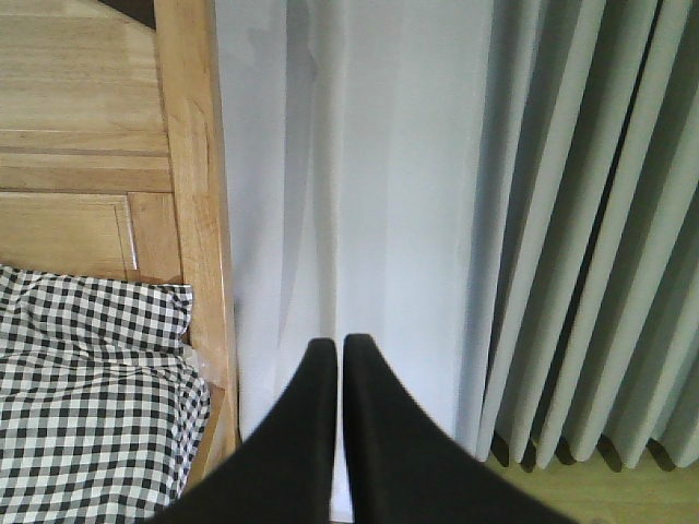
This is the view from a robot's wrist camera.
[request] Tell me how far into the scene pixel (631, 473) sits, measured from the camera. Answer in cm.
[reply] 127.7 cm
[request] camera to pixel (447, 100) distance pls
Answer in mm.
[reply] 817 mm
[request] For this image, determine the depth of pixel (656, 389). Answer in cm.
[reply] 115.3 cm
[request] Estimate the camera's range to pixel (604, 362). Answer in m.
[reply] 1.144 m
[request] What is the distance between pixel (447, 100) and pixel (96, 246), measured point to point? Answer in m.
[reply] 0.562 m
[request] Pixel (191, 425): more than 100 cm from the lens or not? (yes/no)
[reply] No
